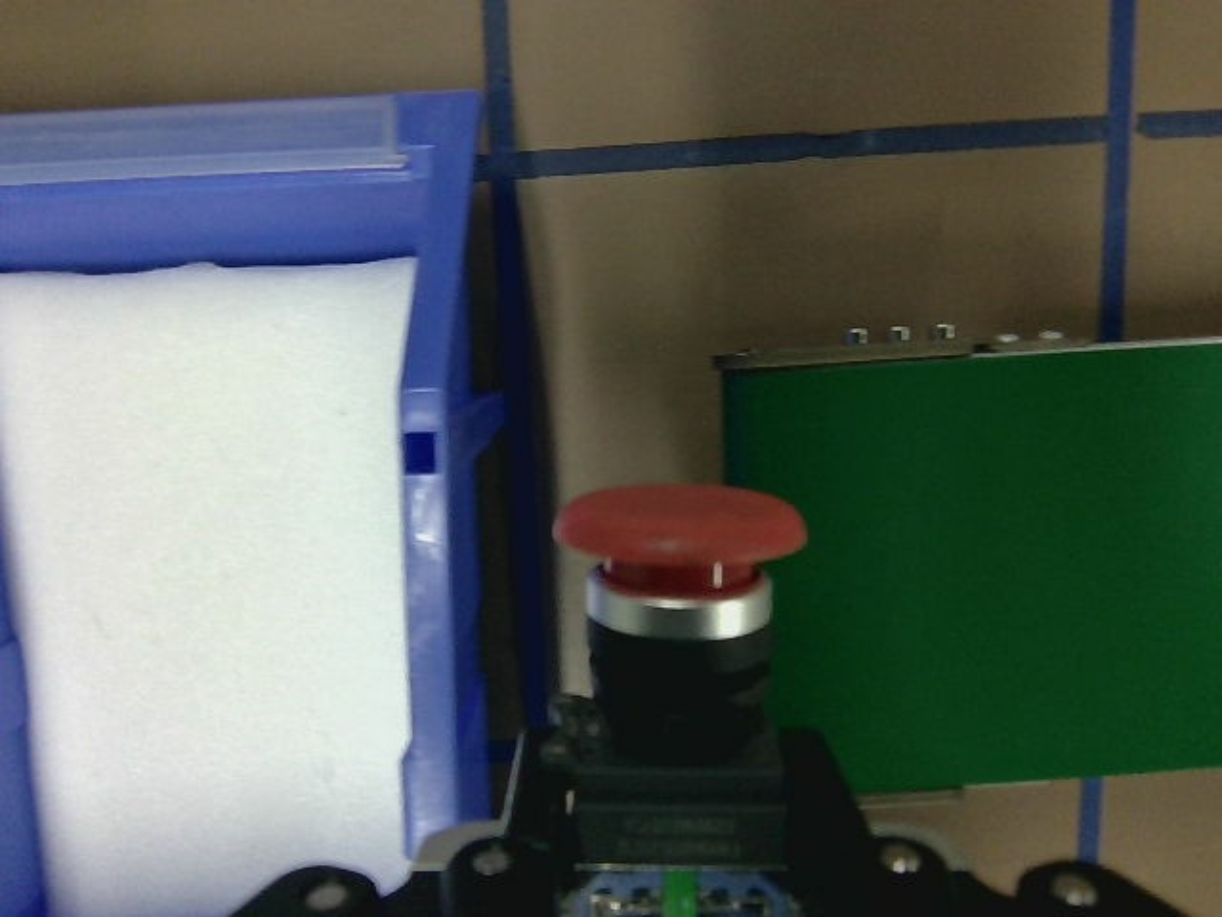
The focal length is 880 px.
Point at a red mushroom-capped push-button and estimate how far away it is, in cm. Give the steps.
Pixel: (669, 539)
Edge pixels: (558, 540), (804, 540)
Size in the image = 804 - 558 = 246 px
Physical size: about 4.6 cm
Depth = focal length * physical size / size in the image = 880 * 4.6 / 246 = 16.5 cm
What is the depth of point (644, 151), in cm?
33.6
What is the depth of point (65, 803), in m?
0.353
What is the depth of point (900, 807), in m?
0.378
